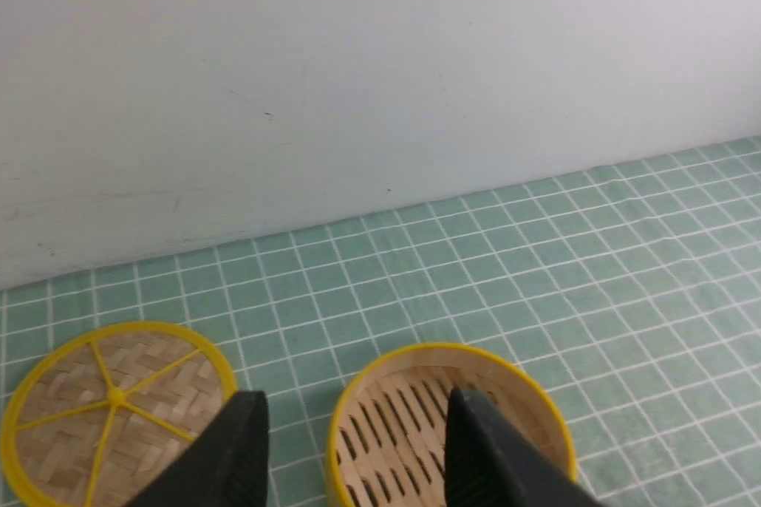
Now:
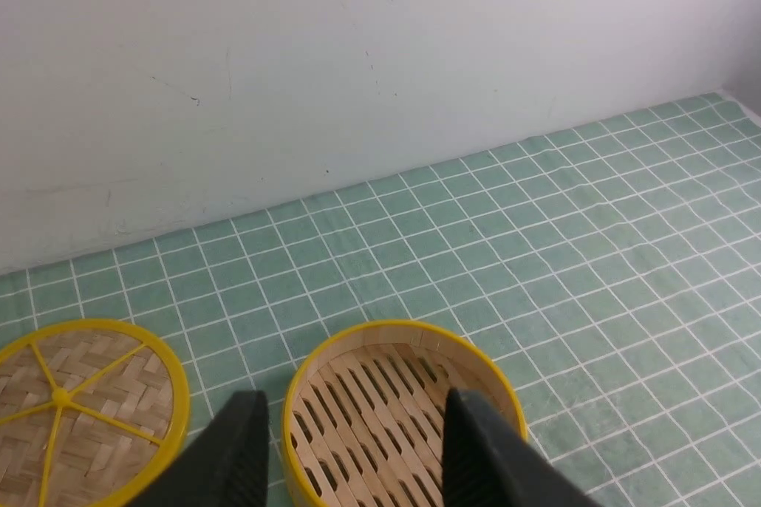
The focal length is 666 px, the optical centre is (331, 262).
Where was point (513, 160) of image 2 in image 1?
[579, 189]
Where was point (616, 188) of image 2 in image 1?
[684, 223]
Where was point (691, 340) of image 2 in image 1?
[752, 384]
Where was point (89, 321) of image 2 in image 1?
[148, 324]
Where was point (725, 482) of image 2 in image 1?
out of view
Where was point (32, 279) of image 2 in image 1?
[97, 279]
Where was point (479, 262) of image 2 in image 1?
[537, 290]
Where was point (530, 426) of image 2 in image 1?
[579, 460]
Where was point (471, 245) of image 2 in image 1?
[529, 272]
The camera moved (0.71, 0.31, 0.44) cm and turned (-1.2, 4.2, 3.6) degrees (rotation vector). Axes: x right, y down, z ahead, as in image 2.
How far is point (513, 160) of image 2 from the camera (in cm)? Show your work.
Match in image 1: (579, 189)
Lens distortion: small
Without the rotation = (579, 189) rotated by (1.2, -4.2, -3.6) degrees = (520, 163)
Disparity in x = 520 - 513 = 7 px, too small to triangulate
Depth ~ 94.8 cm
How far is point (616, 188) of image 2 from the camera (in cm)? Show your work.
Match in image 1: (684, 223)
Lens distortion: small
Without the rotation = (684, 223) rotated by (1.2, -4.2, -3.6) degrees = (621, 191)
Disparity in x = 621 - 616 = 5 px, too small to triangulate
Depth ~ 91.8 cm
